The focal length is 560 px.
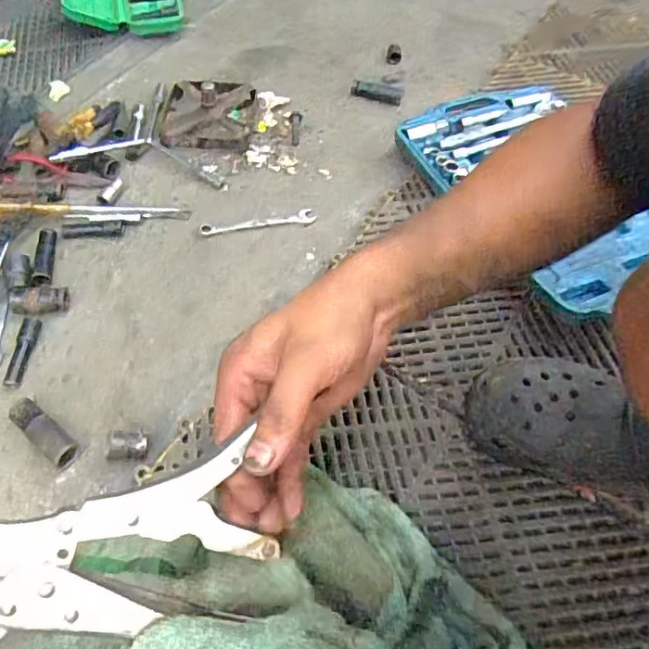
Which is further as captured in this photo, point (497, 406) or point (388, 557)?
point (497, 406)

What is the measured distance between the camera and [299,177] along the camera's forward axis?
2.485 feet

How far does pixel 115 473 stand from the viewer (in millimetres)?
518

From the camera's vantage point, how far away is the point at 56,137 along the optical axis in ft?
2.371

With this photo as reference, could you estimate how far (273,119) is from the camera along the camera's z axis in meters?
0.812

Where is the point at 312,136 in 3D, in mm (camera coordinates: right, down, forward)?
(-19, -277, 805)

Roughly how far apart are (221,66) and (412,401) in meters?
0.643

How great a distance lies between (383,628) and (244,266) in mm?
403

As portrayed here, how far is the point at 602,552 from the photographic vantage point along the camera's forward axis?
521 millimetres

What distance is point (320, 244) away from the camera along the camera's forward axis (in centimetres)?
69.4

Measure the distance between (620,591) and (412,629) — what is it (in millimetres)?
199

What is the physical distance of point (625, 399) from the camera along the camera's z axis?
0.528 m

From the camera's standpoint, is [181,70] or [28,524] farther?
[181,70]

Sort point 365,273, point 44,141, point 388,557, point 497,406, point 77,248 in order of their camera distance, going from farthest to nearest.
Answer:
point 44,141 > point 77,248 > point 497,406 > point 388,557 > point 365,273

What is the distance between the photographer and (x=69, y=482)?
513 millimetres

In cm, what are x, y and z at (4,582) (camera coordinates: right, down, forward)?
(-15.4, 12.3, 26.1)

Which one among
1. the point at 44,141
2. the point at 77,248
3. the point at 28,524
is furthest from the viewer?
the point at 44,141

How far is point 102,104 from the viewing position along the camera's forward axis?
2.639 feet

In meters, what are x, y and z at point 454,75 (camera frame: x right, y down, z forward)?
(0.200, -0.390, 0.876)

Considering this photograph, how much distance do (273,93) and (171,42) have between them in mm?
223

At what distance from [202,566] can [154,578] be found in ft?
0.087

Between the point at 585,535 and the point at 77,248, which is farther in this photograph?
the point at 77,248

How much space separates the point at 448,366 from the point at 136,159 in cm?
48.9
